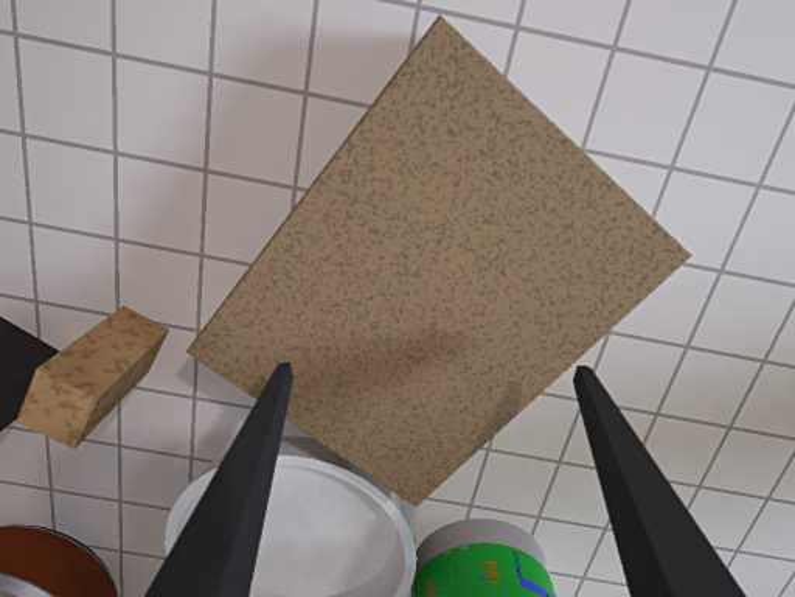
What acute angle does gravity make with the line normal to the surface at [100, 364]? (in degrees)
~90 deg.
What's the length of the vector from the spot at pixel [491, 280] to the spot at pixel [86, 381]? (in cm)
~13.8 cm.
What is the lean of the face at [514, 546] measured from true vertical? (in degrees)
~1 deg.
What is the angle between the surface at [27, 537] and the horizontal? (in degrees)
~90 deg.
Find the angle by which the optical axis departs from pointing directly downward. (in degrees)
~22 deg.
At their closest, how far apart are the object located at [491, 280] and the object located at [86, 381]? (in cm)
~3.4 cm.
